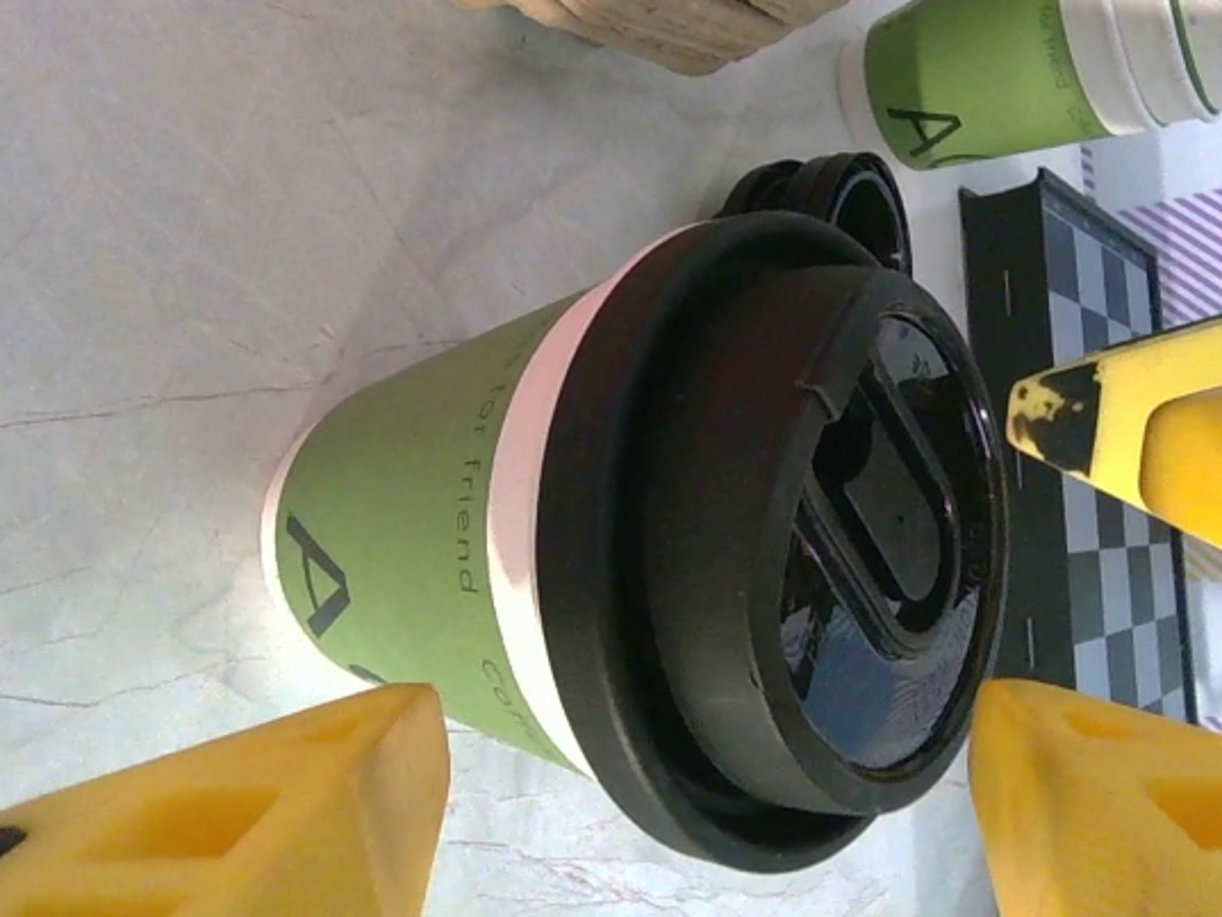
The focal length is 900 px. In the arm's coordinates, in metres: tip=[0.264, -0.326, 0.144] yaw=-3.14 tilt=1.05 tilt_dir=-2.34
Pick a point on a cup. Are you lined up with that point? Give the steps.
Cup: at (997, 64)
Where the gripper would land, going straight down: (689, 728)
Error right in the image ≈ 0.213 m
Error up in the image ≈ 0.197 m
Image right, in the arm's axes = (cos(yaw), sin(yaw)) = (cos(-3.14), sin(-3.14)) = (-1.000, -0.002)
Image up, in the arm's axes = (-sin(yaw), cos(yaw)) = (0.002, -1.000)
Move = error right × image right + error up × image up = 0.213 × (-1.000, -0.002) + 0.197 × (0.002, -1.000) = (-0.213, -0.197) m
Goal = tip + move = (0.264, -0.326) + (-0.213, -0.197) = (0.051, -0.523) m
Length of the move = √((-0.213)² + (-0.197)²) = 0.290 m
Lined up (within 0.02 m)? 0.290 ≥ 0.02, so no
